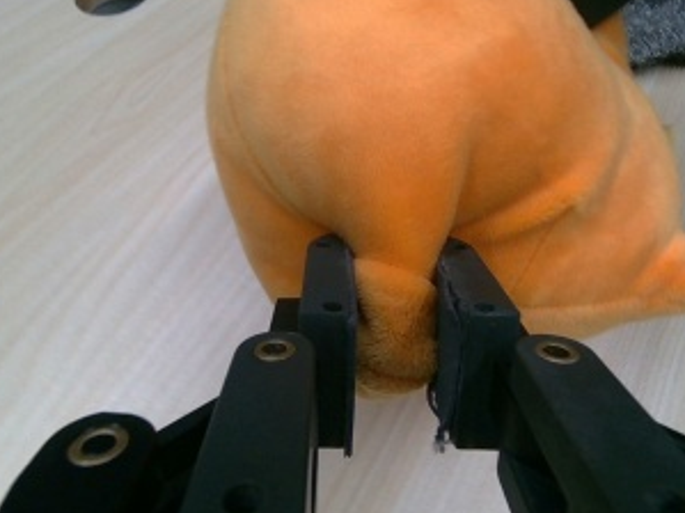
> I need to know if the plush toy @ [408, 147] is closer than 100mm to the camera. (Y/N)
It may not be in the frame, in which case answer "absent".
Y
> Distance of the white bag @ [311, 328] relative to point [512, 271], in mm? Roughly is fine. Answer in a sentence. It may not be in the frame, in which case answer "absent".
absent
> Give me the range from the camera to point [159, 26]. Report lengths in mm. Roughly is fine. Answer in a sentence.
I'd say 308mm.
